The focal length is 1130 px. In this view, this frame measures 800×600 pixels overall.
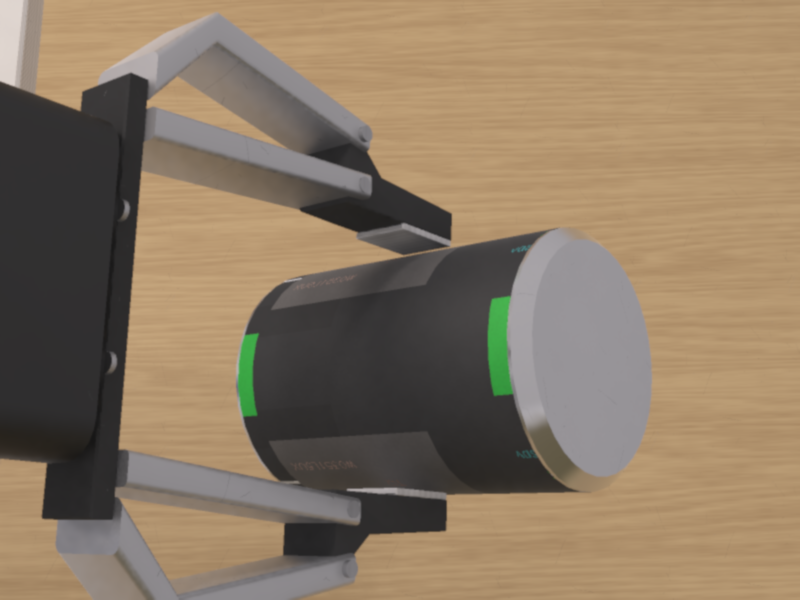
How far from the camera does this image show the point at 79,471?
9.45 inches

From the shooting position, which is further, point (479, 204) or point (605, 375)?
point (479, 204)

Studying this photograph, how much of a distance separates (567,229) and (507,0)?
4.410 feet

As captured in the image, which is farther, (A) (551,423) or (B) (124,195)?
(A) (551,423)

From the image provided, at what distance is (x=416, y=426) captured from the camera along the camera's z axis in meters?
0.311

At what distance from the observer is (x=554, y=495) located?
4.418 feet

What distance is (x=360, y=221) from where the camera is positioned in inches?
12.94

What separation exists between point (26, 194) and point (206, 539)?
1.150 metres

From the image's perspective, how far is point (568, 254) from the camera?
0.309m

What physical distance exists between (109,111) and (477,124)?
129.2cm

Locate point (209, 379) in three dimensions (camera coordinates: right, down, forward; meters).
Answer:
(-0.235, 0.098, 1.397)

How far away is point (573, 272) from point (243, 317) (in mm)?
1143

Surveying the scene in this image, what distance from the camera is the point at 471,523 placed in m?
1.335

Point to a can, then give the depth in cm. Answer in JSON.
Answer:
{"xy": [451, 371], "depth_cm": 30.0}

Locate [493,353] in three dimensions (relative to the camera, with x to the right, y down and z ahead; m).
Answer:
(0.024, 0.014, 0.292)

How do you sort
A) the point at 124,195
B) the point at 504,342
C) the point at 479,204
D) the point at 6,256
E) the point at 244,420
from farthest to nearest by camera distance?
the point at 479,204
the point at 244,420
the point at 504,342
the point at 124,195
the point at 6,256

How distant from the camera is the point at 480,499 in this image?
1.345 m

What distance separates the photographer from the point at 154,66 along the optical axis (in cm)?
26.1
